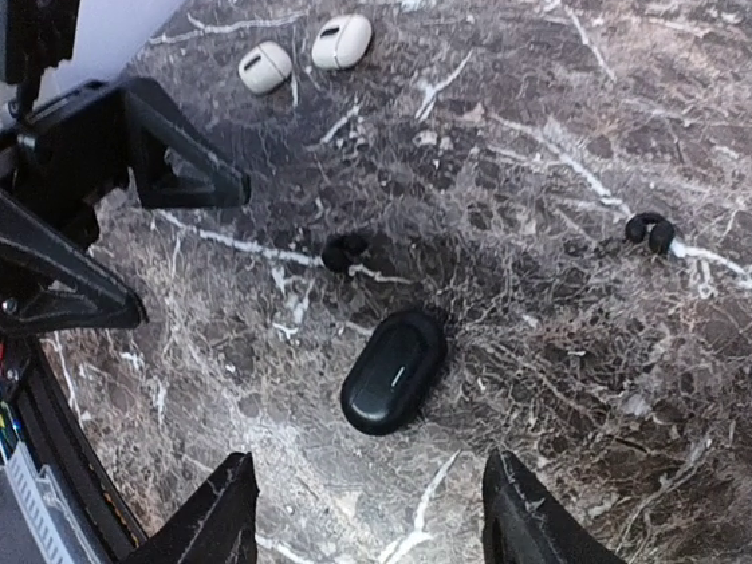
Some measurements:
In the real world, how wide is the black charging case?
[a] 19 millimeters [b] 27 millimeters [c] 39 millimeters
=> c
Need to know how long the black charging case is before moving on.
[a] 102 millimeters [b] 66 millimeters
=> b
